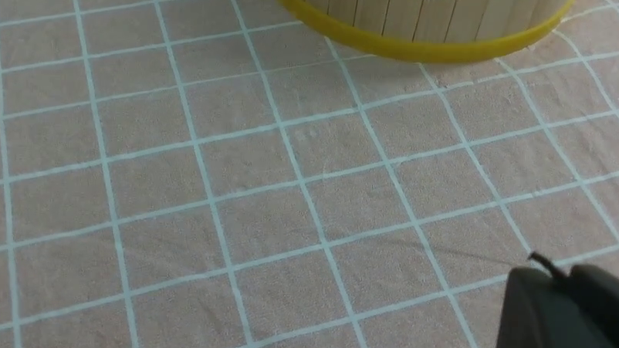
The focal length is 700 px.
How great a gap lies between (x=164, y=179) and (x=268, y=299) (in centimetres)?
8.6

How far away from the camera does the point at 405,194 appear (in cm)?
36.4

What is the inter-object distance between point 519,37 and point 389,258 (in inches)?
6.81

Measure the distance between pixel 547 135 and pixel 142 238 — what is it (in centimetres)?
22.8

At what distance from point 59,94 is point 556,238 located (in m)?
0.275

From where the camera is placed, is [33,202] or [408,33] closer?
[33,202]

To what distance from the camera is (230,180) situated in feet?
1.183

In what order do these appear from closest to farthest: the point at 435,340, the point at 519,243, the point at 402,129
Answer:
the point at 435,340
the point at 519,243
the point at 402,129

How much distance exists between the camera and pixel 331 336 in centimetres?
31.6

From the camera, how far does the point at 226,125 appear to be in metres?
0.381

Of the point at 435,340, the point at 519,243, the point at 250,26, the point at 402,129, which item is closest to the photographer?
the point at 435,340

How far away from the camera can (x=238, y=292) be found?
1.065 feet

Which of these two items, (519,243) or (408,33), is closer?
(519,243)

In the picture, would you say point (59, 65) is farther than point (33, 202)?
Yes

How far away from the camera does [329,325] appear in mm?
319

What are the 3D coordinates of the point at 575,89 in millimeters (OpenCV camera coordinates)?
(157, -50, 417)

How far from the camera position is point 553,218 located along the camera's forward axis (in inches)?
14.28

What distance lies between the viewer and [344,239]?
34.5cm

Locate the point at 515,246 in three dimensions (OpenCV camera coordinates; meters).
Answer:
(0.102, 0.036, 0.351)

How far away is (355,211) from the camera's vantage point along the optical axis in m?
0.355

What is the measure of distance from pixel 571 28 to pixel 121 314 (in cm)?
32.6

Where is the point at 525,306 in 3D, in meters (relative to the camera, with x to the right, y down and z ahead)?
(0.032, 0.020, 0.107)

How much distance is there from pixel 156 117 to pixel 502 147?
19.2cm
